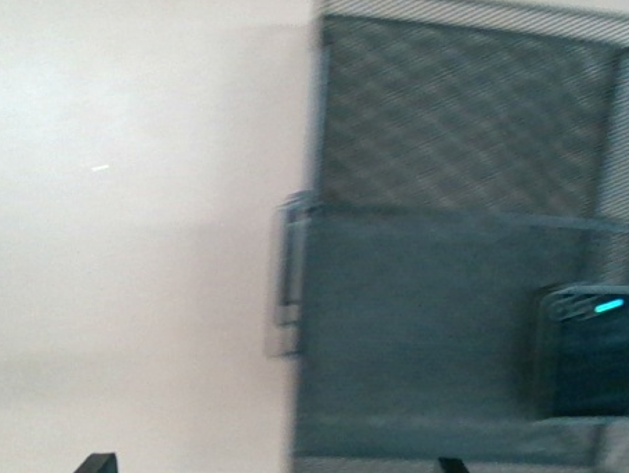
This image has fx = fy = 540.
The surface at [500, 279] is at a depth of 32.1 centimetres.
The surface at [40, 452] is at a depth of 44.9 centimetres.
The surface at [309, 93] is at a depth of 42.5 centimetres.
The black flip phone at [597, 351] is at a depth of 30.7 centimetres.
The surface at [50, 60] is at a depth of 41.4 centimetres.
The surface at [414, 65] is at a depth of 42.1 centimetres.
